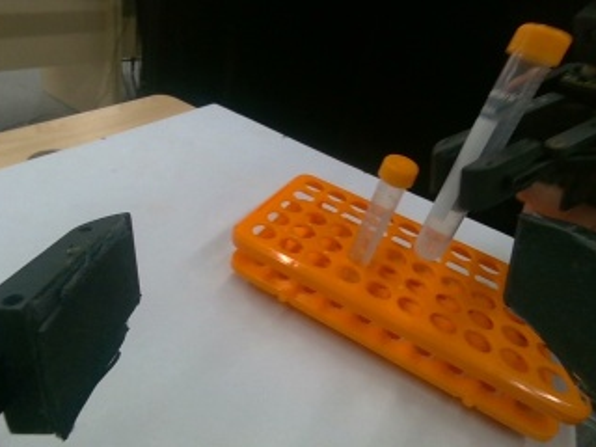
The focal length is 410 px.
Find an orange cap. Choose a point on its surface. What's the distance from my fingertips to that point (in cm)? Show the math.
Where the fingertips would meet: pixel (314, 230), depth: about 11.2 cm
Orange cap: pixel (541, 41), depth: about 16.4 cm
Ahead = object depth - fingertip depth = 16.4 - 11.2 = 5.2 cm
Right of the fingertips: about 9.7 cm
Down from the fingertips: about -7.6 cm
Total distance = sqrt(ahead^2 + right^2 + down^2) = sqrt(5.2^2 + 9.7^2 + (-7.6)^2) = 13.4 cm
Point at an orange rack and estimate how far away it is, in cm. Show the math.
Pixel: (419, 310)
Edge pixels: (259, 206), (578, 387)
Span in the image = sqrt((578 - 259)^2 + (387 - 206)^2) = 367 px
True span: about 23.6 cm
Distance from the camera = focal length * true span / span in the image = 410 * 23.6 / 367 = 26.4 cm
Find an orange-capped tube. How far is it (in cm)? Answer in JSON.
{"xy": [399, 172], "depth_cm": 23.7}
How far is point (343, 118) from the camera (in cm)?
116.1
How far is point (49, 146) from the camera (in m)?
0.454
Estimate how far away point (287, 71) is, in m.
1.230
